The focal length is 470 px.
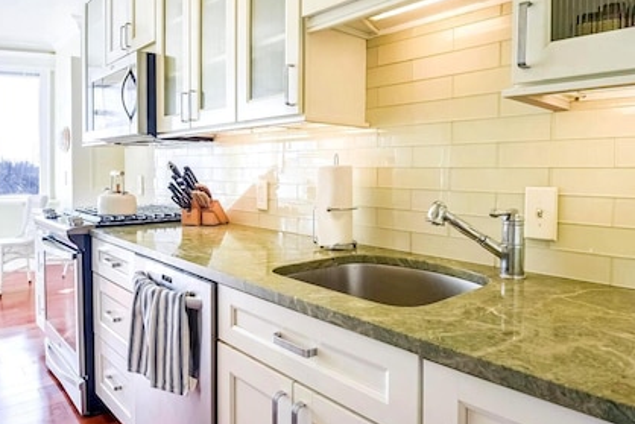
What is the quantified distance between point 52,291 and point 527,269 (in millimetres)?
2367

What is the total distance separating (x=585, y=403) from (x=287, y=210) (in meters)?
1.56

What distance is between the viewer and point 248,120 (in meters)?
1.74

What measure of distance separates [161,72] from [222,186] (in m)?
0.66

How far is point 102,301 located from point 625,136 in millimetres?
2039

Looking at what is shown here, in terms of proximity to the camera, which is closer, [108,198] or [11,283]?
[108,198]

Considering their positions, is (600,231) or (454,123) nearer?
(600,231)

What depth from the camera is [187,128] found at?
210 centimetres

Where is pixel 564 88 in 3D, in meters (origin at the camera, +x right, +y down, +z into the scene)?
(0.50, -0.25, 0.95)

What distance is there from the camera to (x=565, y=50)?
3.03ft

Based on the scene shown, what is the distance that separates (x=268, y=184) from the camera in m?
2.19

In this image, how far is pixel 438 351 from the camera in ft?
2.56

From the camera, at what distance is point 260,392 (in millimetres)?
1196

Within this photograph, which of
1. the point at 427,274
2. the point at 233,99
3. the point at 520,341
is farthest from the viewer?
the point at 233,99

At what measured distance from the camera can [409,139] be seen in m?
1.58

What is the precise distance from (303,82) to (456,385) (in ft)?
3.44

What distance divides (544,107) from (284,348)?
878 millimetres

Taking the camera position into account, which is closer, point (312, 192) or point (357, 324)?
point (357, 324)

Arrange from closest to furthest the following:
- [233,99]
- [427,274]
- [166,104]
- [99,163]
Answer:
[427,274]
[233,99]
[166,104]
[99,163]

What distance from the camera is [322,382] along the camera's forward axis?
1.02m

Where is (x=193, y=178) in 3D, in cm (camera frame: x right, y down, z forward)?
(-68, -19, 251)

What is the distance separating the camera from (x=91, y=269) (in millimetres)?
2154

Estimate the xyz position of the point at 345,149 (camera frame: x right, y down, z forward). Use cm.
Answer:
(11, -25, 181)
